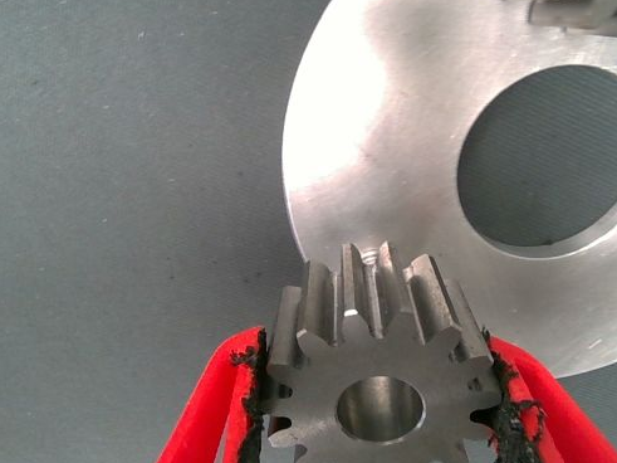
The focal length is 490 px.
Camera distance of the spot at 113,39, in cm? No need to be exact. around 12 centimetres
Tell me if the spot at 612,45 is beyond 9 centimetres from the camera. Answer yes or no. yes
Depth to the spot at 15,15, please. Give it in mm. around 118 millimetres
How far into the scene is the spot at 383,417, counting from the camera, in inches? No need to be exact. around 4 inches
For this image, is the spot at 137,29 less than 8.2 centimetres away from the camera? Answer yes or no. no
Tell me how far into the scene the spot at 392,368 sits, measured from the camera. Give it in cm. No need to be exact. around 8 centimetres
